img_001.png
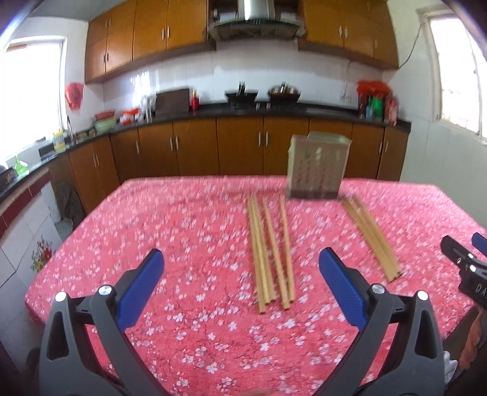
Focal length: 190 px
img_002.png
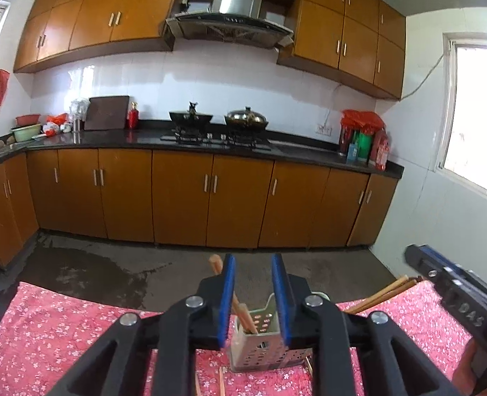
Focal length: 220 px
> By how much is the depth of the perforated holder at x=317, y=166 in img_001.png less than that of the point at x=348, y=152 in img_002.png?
1.38 metres
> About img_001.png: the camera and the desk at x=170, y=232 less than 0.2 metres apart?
no
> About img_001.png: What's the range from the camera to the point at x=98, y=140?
about 1.34 metres
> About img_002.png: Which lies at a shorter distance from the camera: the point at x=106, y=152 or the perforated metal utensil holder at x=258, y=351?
the perforated metal utensil holder at x=258, y=351
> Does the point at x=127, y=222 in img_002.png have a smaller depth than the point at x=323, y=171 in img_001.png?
no
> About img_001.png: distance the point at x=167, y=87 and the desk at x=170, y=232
about 2.13 metres
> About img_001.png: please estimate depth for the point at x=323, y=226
about 0.33 metres
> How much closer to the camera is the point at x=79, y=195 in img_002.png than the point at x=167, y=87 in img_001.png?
0.55 metres
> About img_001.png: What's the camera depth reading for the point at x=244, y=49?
about 1.55 metres
